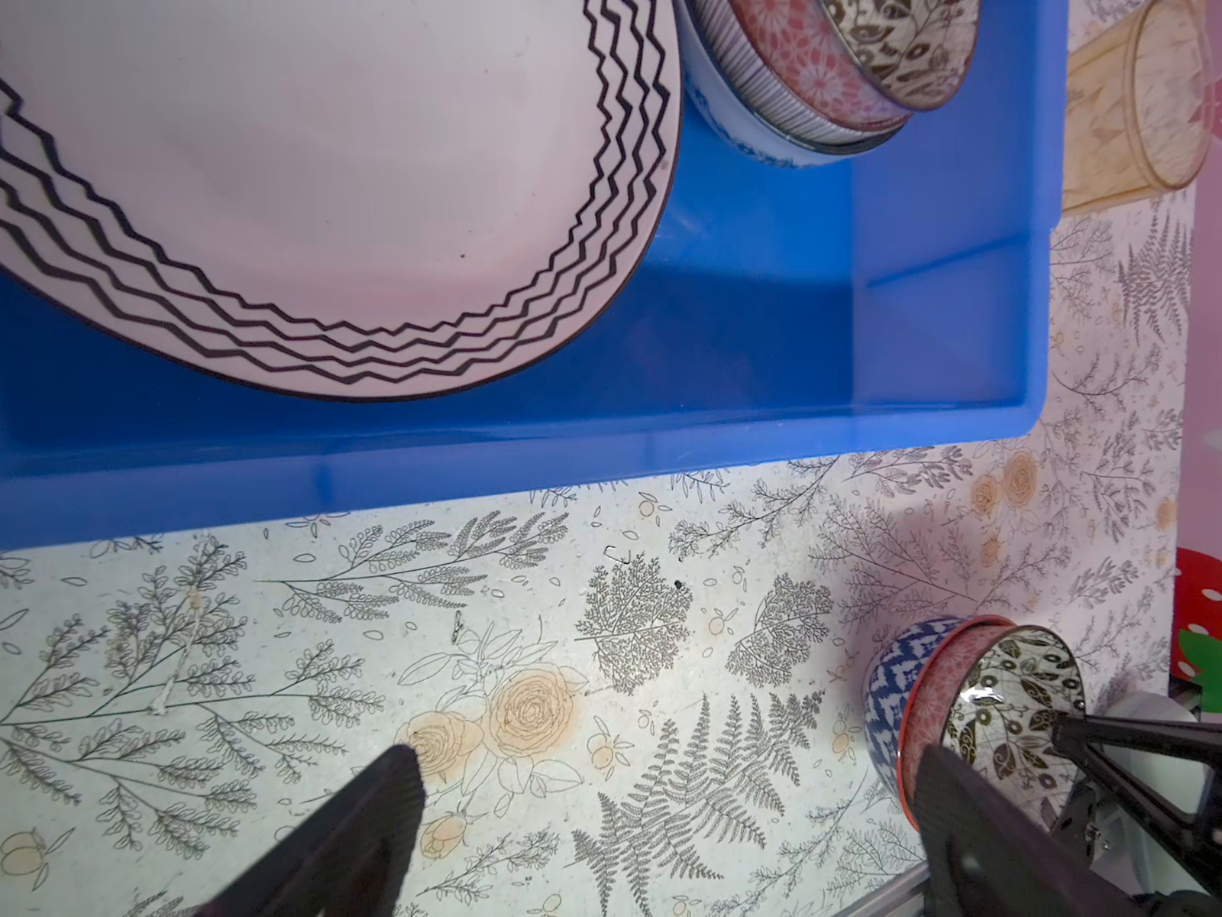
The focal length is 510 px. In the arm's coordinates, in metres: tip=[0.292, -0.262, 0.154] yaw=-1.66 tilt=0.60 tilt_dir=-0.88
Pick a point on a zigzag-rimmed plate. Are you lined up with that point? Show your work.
Zigzag-rimmed plate: pixel (317, 173)
Where the gripper would land if lowered straight down: (519, 586)
Error right in the picture ≈ -0.065 m
Error up in the picture ≈ 0.139 m
Picture right, in the arm's axes = (cos(yaw), sin(yaw)) = (cos(-1.66), sin(-1.66)) = (-0.089, -0.996)
Picture up, in the arm's axes = (-sin(yaw), cos(yaw)) = (0.996, -0.089)
Move = error right × picture right + error up × picture up = -0.065 × (-0.089, -0.996) + 0.139 × (0.996, -0.089) = (0.144, 0.052) m
Goal = tip + move = (0.292, -0.262) + (0.144, 0.052) = (0.436, -0.210) m
Distance to move = √(0.144² + 0.052²) = 0.153 m
Lined up (within 0.02 m)? 0.153 ≥ 0.02, so no
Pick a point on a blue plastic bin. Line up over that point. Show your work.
Blue plastic bin: pixel (563, 460)
Where the gripper would land if lowered straight down: (519, 586)
Error right in the picture ≈ -0.006 m (as if seen from straight overhead; perspective puts the point's pixel right of the landing spot)
Error up in the picture ≈ 0.054 m
Picture right, in the arm's axes = (cos(yaw), sin(yaw)) = (cos(-1.66), sin(-1.66)) = (-0.089, -0.996)
Picture up, in the arm's axes = (-sin(yaw), cos(yaw)) = (0.996, -0.089)
Move = error right × picture right + error up × picture up = -0.006 × (-0.089, -0.996) + 0.054 × (0.996, -0.089) = (0.054, 0.001) m
Goal = tip + move = (0.292, -0.262) + (0.054, 0.001) = (0.346, -0.261) m
Distance to move = √(0.054² + 0.001²) = 0.054 m
Lined up before moving (within 0.02 m)? 0.054 ≥ 0.02, so no
